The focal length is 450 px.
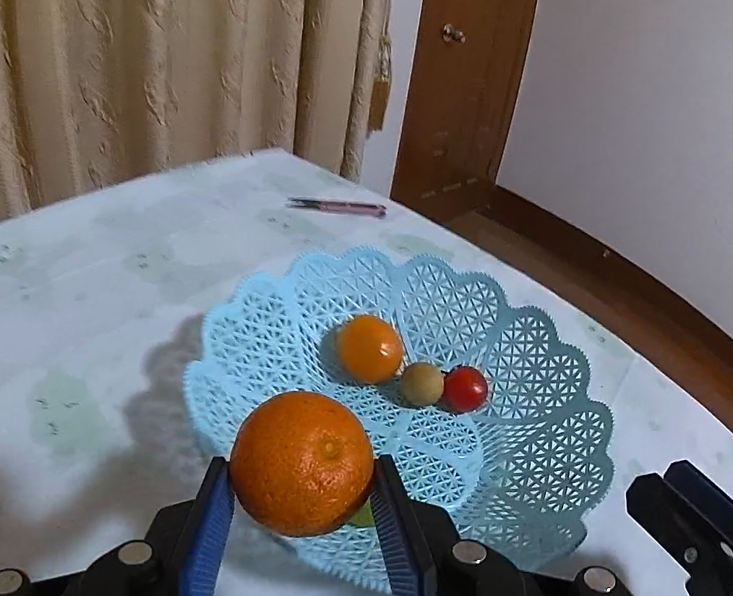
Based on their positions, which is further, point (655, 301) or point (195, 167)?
point (655, 301)

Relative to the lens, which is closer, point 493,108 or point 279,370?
point 279,370

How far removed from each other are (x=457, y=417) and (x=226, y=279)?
7.78 inches

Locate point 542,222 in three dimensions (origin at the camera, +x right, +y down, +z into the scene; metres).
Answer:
(1.007, -0.446, 2.375)

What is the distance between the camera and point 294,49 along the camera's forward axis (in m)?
0.889

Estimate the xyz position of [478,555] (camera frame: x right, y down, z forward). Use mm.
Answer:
(23, 47, 71)

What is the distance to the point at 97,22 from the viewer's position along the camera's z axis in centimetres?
59.0

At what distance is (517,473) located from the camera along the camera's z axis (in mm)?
215

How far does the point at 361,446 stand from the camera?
0.110m

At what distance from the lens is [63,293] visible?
28.3 cm

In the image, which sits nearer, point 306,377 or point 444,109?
point 306,377

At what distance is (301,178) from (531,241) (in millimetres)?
2140

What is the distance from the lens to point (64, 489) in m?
0.168

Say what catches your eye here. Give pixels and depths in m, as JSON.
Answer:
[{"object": "red tomato", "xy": [464, 389], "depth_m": 0.247}, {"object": "pen", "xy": [340, 208], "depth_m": 0.455}, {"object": "tan round fruit", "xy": [423, 385], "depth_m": 0.244}, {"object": "light blue lattice basket", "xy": [546, 427], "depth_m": 0.229}]

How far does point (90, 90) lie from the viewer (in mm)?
654

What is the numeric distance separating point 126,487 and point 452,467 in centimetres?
17.0

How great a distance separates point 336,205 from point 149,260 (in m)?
0.202

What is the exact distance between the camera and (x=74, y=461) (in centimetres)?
18.2
